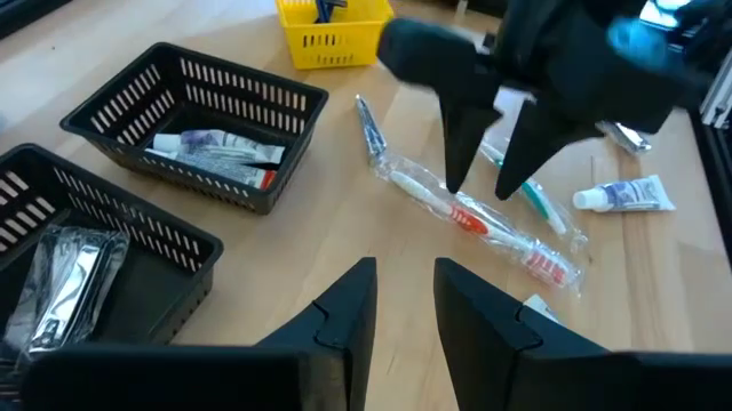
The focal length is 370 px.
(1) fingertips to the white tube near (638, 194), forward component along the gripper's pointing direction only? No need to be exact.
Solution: It's 22 centimetres.
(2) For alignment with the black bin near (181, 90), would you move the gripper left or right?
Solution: The answer is left.
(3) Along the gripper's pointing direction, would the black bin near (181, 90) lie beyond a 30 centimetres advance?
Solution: No.
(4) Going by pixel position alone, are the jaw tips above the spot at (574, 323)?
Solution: Yes.
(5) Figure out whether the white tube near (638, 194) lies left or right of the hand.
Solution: Right, as far as I can tell.
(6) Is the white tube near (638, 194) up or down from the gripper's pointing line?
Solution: You'd move down.
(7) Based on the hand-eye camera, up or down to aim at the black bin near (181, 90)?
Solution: Shift up.
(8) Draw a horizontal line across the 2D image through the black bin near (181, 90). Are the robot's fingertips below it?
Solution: Yes.
